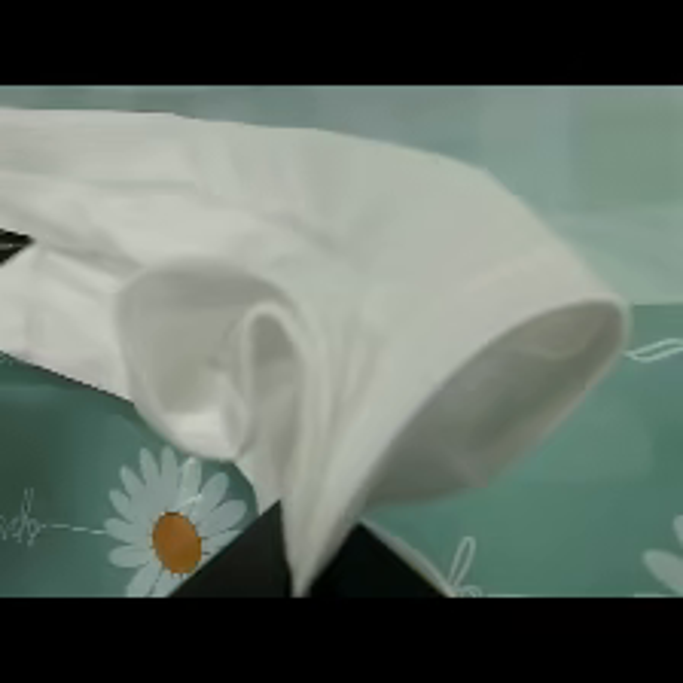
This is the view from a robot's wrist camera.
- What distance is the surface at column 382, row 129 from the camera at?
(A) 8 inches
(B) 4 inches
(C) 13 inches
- (C)
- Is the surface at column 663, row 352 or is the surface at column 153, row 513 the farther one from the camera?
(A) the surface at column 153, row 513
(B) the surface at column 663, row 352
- (A)
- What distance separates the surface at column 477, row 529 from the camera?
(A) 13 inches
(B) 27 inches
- (A)
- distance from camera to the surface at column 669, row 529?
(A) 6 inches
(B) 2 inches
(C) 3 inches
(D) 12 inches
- (D)
